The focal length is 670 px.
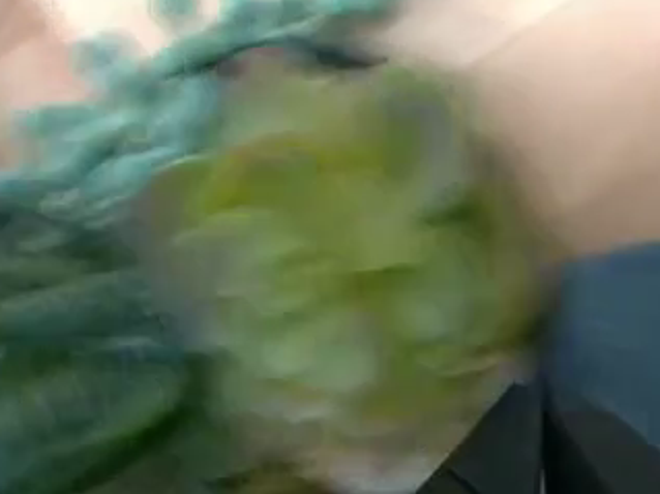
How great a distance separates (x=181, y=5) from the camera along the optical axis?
19.7 cm

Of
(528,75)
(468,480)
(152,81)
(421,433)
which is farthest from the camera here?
(152,81)

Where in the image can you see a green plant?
(327,288)

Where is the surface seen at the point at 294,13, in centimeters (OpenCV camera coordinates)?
(-0.8, -6.1, 18.4)

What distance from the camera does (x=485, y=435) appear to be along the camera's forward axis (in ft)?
0.255

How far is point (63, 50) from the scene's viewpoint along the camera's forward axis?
0.702 ft

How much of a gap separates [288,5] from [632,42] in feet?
0.291

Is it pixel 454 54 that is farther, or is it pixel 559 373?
pixel 454 54

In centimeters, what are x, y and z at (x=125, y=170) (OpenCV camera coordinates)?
(-5.5, -2.1, 20.2)

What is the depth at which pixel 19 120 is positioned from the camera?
224mm

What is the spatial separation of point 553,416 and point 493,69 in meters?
0.111

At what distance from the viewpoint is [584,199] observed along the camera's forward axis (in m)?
0.168

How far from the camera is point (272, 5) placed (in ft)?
0.610

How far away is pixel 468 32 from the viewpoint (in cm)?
17.1

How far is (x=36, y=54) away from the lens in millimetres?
218

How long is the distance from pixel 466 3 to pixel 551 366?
93 mm

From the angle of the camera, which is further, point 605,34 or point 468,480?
point 605,34

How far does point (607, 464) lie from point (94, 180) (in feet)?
0.566
